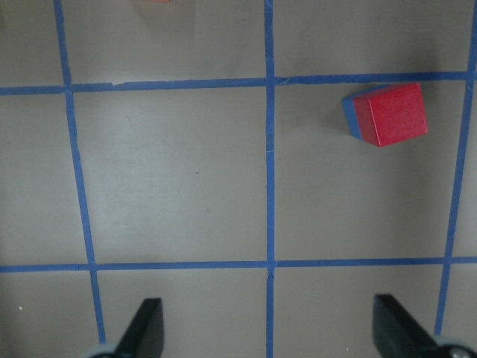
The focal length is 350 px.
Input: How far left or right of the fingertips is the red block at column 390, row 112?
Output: 5.3 in right, roughly.
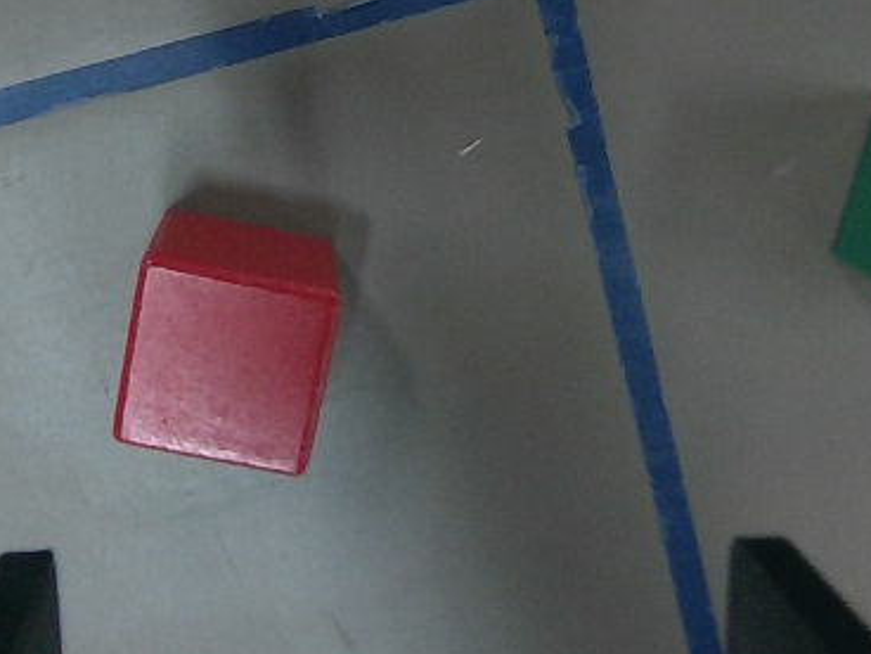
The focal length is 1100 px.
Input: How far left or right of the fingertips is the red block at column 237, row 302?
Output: 1.1 in left, roughly.
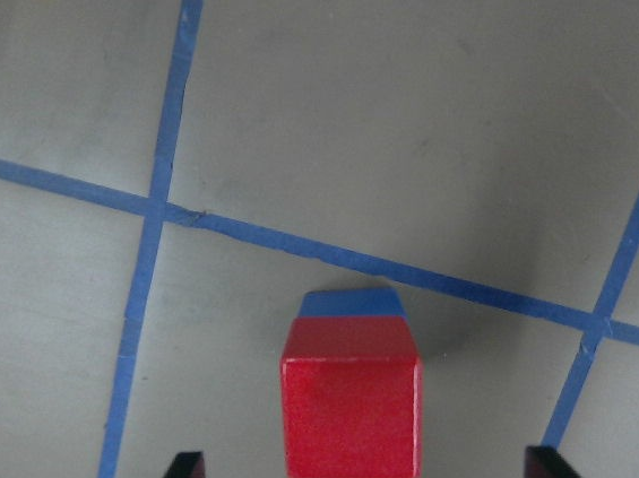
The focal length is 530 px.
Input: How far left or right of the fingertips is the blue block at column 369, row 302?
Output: 0.4 in right, roughly.
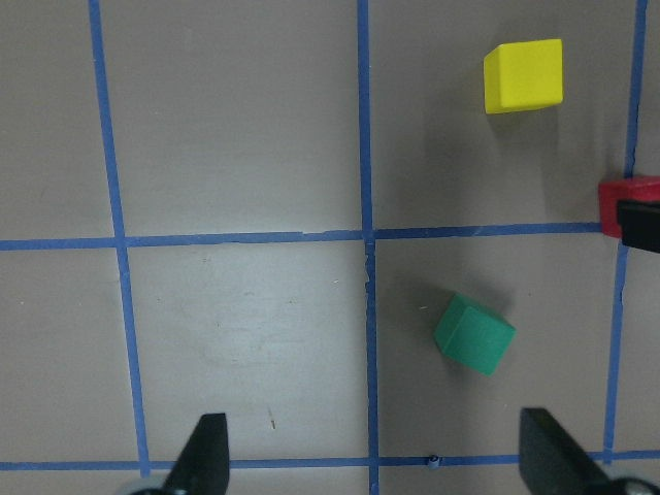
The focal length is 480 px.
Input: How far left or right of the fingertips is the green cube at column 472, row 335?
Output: 4.3 in right, roughly.
